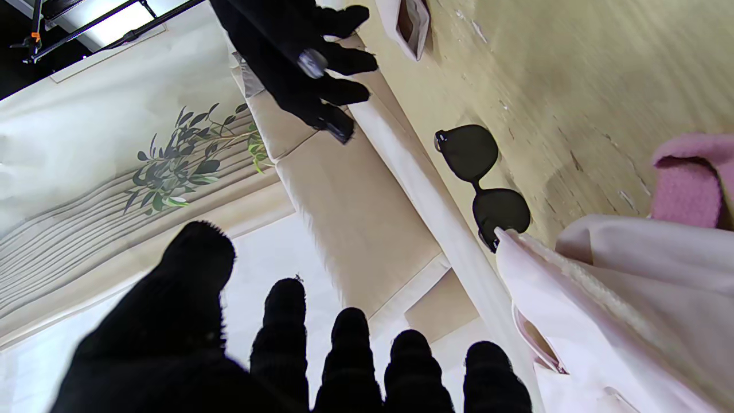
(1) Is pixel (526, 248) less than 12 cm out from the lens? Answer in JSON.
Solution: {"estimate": false}
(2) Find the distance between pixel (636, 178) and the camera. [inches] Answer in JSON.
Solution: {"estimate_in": 7.4}
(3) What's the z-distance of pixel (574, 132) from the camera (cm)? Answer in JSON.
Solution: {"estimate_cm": 22.0}
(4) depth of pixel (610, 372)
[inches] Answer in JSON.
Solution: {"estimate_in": 4.6}
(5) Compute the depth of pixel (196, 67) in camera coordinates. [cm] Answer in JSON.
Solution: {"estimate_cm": 79.6}
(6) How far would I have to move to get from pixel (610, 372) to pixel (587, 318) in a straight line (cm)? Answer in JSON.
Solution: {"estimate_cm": 2.0}
